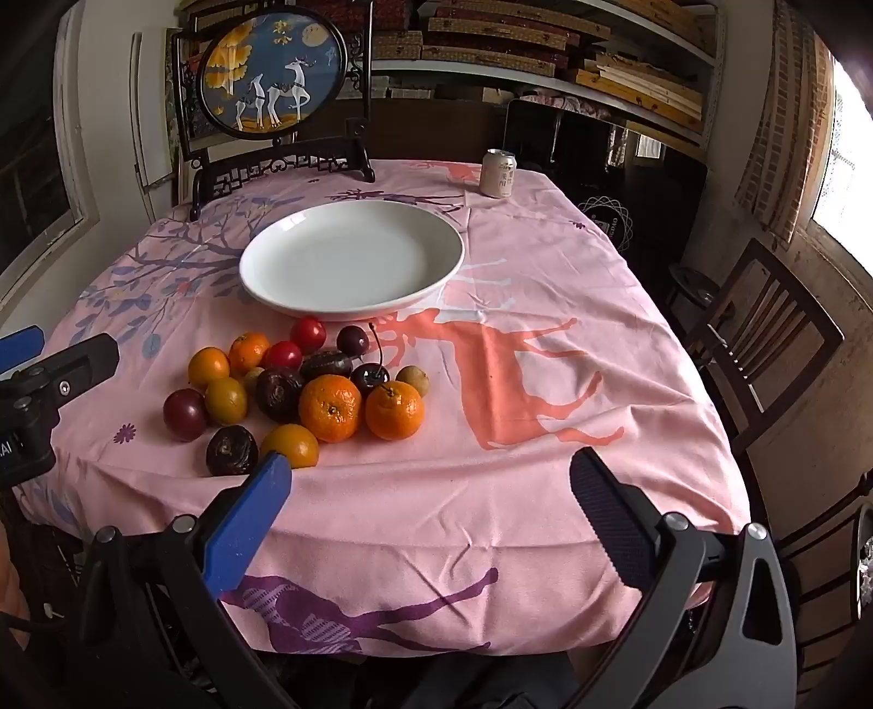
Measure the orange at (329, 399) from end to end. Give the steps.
True size ≈ 4.5 cm
Endpoints: (325, 441), (333, 374)
Size in pixels = √((333 - 325)² + (441 - 374)²) = 67 px
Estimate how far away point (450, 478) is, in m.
0.205
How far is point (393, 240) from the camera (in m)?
0.413
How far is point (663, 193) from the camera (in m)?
1.073
